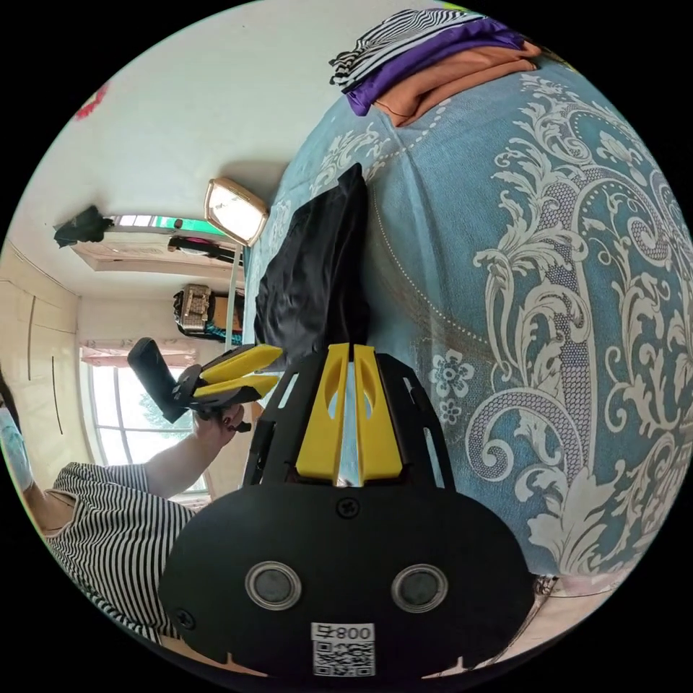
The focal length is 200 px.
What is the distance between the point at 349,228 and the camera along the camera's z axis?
277 millimetres

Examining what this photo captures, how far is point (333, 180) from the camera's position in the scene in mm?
395

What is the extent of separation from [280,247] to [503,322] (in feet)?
2.366

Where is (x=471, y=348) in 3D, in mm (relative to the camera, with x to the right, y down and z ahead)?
(109, -3, 162)

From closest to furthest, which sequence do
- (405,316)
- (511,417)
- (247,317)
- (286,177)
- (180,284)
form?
1. (511,417)
2. (405,316)
3. (286,177)
4. (247,317)
5. (180,284)

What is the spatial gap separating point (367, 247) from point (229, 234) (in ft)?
4.558

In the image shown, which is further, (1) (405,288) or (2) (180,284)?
(2) (180,284)

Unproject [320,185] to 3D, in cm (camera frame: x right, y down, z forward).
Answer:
(-7.9, -45.6, 44.2)

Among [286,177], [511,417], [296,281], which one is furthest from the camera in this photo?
[286,177]

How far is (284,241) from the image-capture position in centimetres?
60.6

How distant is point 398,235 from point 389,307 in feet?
0.319

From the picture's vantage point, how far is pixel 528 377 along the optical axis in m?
0.119

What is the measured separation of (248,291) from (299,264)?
924mm

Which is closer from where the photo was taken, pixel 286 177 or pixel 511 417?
pixel 511 417

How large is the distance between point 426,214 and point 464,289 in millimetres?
108

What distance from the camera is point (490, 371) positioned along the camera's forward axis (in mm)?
146

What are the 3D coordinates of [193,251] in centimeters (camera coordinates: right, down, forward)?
(-122.6, -78.6, 119.6)

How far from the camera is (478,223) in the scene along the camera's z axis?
14.8 cm

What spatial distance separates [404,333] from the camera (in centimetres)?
22.4

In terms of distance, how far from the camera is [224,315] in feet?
8.730

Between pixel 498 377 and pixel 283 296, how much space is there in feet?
1.912

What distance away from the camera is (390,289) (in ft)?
0.799

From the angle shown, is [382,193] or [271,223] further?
[271,223]
